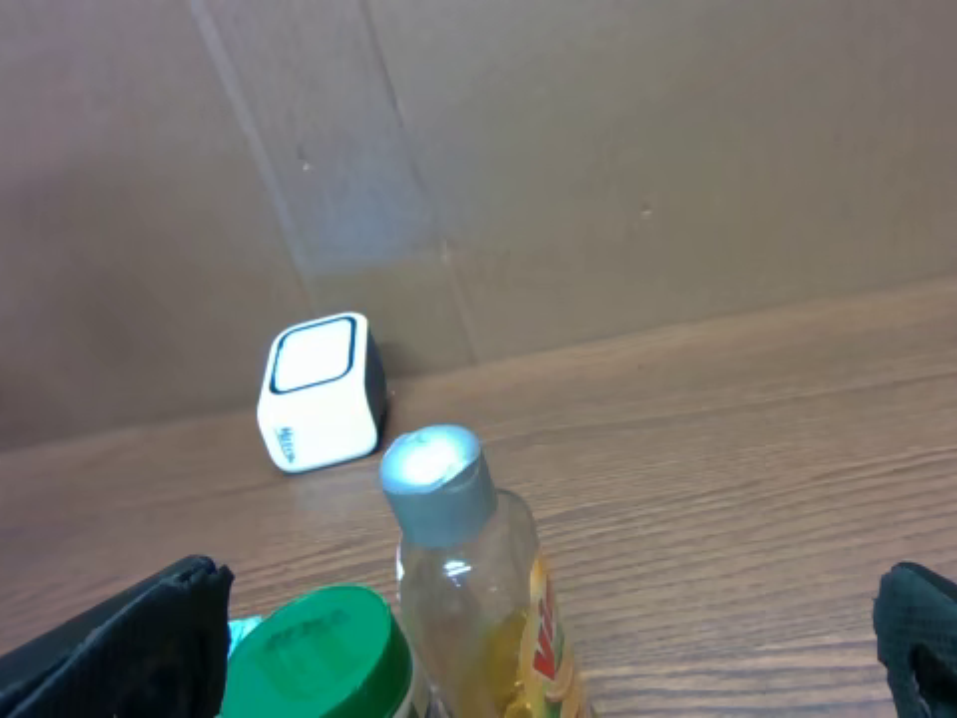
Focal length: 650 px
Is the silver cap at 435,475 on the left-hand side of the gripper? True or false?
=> True.
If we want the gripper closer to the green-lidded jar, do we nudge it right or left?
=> Left.
